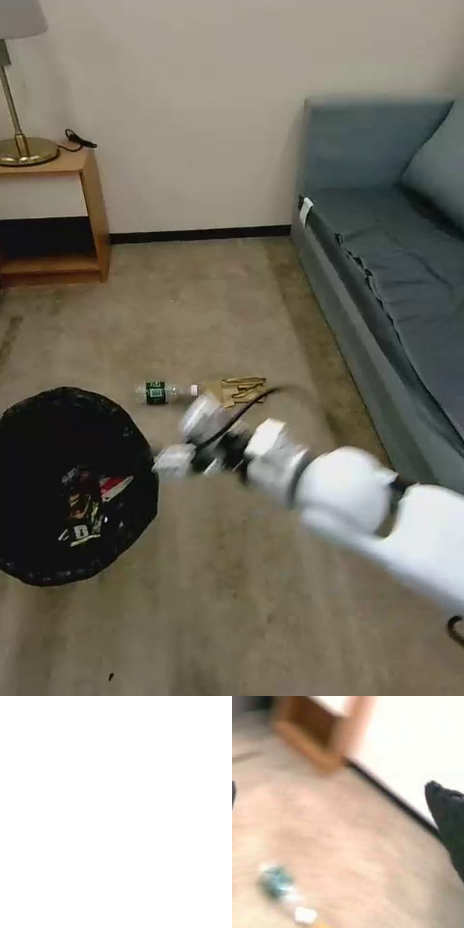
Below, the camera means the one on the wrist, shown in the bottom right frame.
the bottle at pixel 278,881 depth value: 682 mm
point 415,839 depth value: 1362 mm
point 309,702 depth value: 1543 mm
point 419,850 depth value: 1303 mm
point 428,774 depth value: 1417 mm
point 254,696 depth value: 1370 mm
